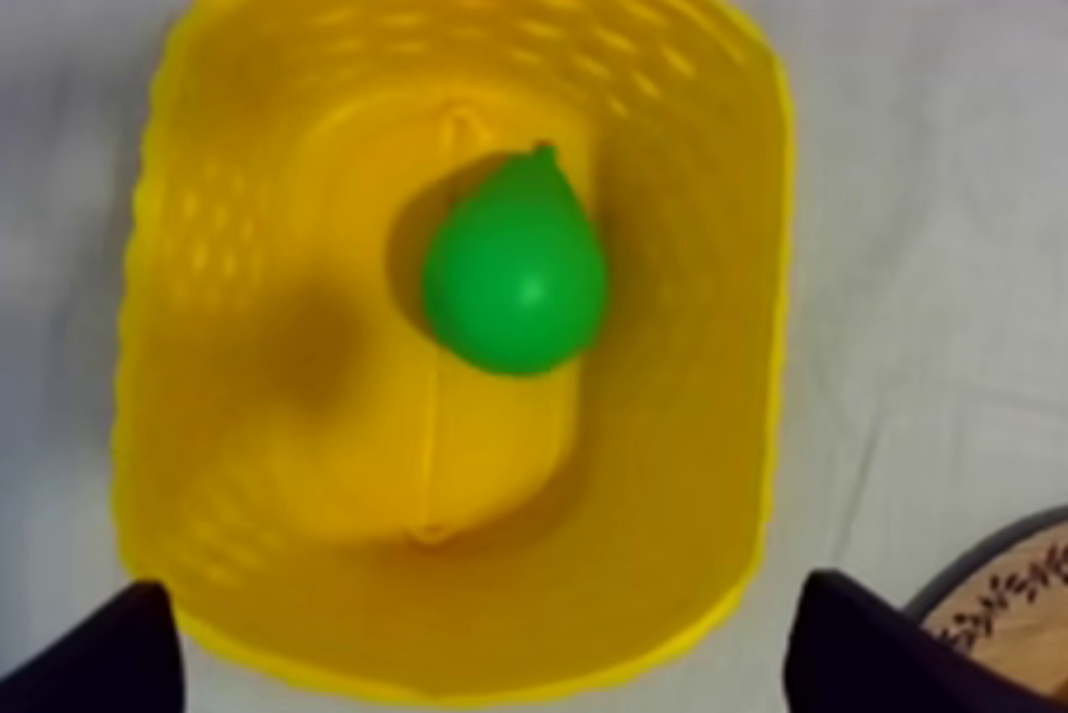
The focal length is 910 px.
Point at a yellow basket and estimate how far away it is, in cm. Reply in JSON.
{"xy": [438, 535], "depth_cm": 36.5}
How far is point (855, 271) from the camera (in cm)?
37.8
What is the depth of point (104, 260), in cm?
35.5
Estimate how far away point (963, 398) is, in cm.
38.2
